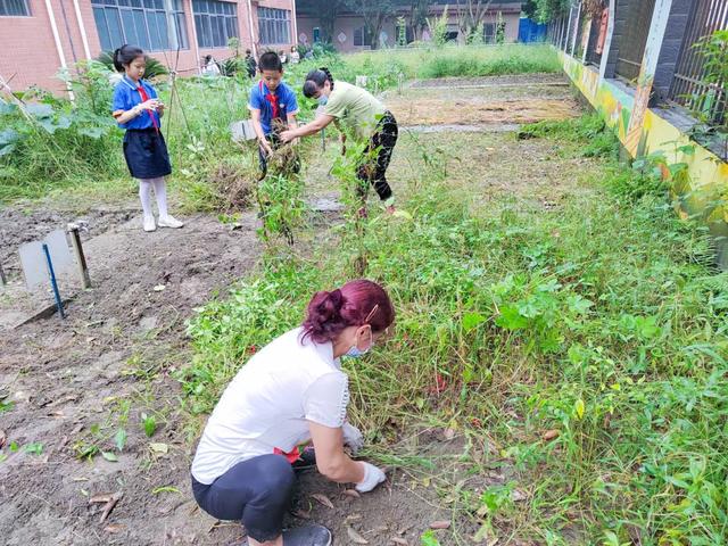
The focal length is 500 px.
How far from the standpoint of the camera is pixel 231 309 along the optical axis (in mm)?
3055

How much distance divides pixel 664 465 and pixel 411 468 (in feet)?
3.07

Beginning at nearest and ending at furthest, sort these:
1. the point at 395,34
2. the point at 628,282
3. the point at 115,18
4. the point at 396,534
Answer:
the point at 396,534 → the point at 628,282 → the point at 115,18 → the point at 395,34

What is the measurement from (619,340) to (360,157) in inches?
67.5

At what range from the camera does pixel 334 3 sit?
39.9 metres

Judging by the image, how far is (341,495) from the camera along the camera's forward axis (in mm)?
2031

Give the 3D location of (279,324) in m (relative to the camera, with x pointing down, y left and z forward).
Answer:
(0.30, 0.48, 2.84)

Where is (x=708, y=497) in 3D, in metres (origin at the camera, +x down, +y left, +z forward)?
(0.68, -1.04, 1.51)

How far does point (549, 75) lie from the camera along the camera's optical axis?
16.9 metres

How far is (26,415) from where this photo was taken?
247 centimetres

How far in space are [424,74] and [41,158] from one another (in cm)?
1448

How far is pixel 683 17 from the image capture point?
4.91 m

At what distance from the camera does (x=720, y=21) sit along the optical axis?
4.29 m

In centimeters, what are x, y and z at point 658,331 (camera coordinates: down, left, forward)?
(25, -126, 214)

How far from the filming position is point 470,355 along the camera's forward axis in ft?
8.11

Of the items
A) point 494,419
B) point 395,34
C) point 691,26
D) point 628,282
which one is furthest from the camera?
point 395,34

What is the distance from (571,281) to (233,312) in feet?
6.72

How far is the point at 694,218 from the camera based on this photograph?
3631 mm

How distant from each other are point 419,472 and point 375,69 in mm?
16707

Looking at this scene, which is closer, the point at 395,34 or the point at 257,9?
the point at 257,9

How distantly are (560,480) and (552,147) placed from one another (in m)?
6.13

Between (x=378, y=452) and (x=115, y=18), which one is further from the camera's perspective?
(x=115, y=18)

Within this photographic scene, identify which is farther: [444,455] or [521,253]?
[521,253]
